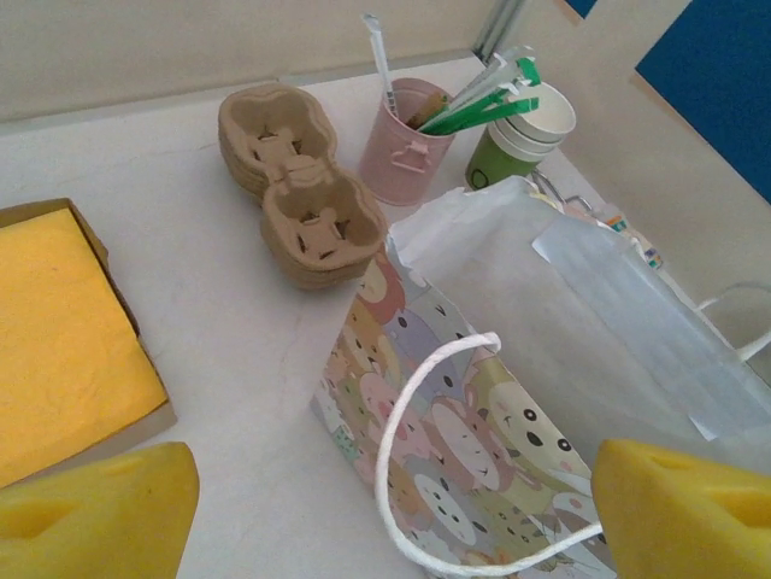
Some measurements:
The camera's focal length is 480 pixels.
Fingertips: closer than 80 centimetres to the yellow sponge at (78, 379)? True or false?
True
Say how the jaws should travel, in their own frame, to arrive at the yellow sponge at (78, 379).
Left: 24.2 centimetres / down: 14.9 centimetres / forward: 22.7 centimetres
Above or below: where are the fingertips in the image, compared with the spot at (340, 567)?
Above
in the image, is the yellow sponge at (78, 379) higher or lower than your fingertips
Higher
